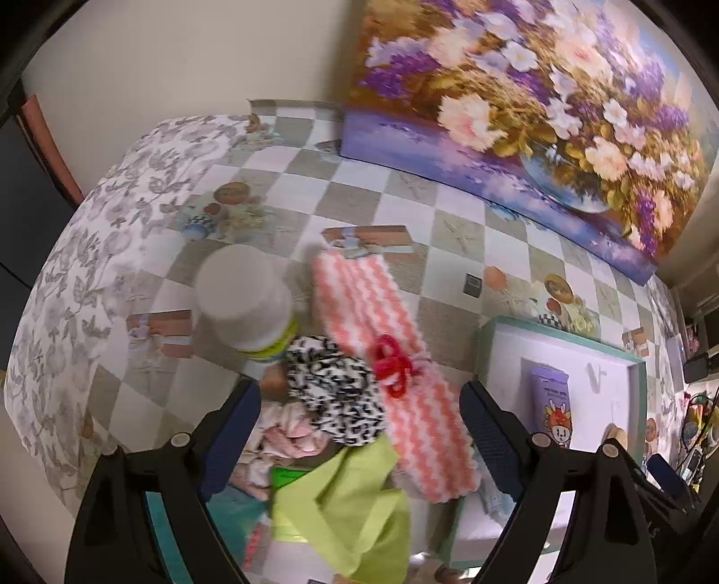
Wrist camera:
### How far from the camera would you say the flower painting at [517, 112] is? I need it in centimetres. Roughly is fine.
around 23 cm

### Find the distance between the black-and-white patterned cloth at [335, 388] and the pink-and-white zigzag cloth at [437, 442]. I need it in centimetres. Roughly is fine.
around 10 cm

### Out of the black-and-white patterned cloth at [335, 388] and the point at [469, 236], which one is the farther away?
the point at [469, 236]

